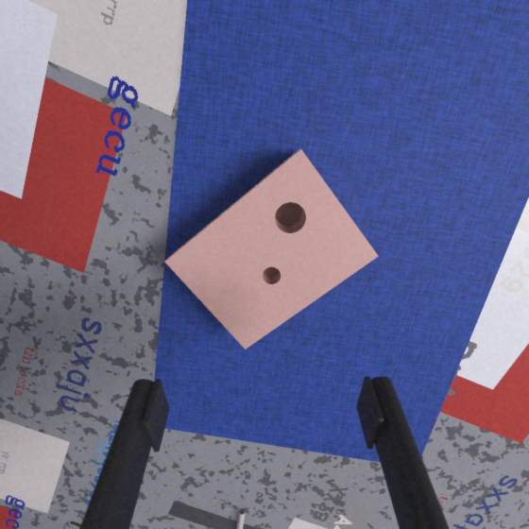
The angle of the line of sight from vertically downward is 17°.
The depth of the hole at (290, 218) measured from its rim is 3cm.
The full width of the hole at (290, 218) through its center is 2cm.
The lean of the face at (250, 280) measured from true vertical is 90°.
